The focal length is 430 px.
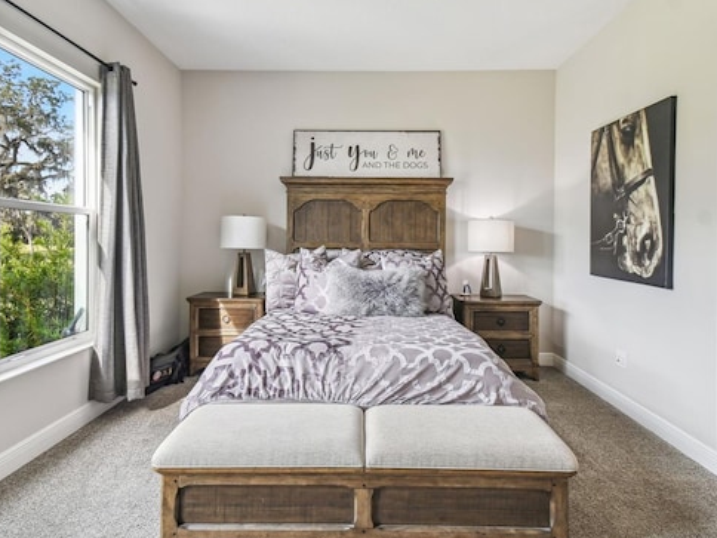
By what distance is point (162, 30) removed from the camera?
3.27 meters

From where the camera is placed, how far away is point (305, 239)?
403 centimetres

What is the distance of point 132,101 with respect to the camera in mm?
2994

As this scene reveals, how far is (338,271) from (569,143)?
2358mm

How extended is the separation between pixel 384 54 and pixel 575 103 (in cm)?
168

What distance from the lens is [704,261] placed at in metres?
2.28

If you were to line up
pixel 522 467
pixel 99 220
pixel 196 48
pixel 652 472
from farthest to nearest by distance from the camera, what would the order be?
pixel 196 48 > pixel 99 220 > pixel 652 472 > pixel 522 467

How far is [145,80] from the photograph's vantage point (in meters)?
3.43

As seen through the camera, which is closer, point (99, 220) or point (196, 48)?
point (99, 220)

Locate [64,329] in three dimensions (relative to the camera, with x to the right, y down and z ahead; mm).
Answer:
(-1860, 381, 2758)

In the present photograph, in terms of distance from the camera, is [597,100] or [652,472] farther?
[597,100]

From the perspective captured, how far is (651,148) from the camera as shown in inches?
104

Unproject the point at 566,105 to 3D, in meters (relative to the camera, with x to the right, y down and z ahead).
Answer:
(1.85, -1.45, 3.79)

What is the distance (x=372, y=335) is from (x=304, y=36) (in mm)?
2429

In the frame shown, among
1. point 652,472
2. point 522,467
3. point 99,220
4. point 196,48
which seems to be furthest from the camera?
point 196,48

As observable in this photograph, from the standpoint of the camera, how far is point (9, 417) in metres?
2.20

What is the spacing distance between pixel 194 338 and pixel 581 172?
11.5 ft

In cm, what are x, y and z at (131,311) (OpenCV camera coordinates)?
(-152, 28, 290)

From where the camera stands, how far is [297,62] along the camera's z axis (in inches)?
151

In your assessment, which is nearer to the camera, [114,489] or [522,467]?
[522,467]

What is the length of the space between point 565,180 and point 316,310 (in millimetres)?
2517

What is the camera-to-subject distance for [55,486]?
82.6 inches

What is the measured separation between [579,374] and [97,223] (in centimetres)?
386
